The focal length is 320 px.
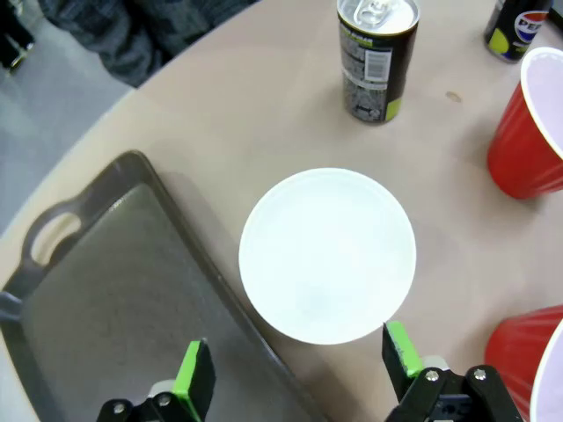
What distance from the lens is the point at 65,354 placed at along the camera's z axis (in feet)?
0.783

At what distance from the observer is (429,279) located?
0.772 feet

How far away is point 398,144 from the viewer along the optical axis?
0.263 meters

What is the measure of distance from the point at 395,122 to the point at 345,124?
48 mm

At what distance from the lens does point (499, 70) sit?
275 mm

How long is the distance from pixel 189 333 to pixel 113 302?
0.244 ft

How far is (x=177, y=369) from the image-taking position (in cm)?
23.1

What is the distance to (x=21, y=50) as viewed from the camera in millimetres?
1355

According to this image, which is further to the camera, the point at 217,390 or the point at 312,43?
the point at 312,43

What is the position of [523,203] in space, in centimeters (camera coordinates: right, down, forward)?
(24.0, -1.4, 24.1)

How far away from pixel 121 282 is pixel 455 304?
283 mm

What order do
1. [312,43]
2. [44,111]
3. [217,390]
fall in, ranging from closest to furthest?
[217,390] → [312,43] → [44,111]

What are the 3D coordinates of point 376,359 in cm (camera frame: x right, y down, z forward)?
(8.0, 11.0, 22.3)

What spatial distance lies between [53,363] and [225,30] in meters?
0.391

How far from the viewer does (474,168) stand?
253 mm

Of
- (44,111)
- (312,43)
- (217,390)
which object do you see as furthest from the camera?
(44,111)

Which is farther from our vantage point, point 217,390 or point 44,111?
point 44,111

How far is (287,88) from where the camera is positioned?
0.280m

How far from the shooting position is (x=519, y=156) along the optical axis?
183 millimetres

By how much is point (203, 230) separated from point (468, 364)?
251 mm

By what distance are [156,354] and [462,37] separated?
461mm

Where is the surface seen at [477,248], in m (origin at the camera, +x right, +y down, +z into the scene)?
(0.176, 0.026, 0.238)

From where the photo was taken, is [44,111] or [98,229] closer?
[98,229]
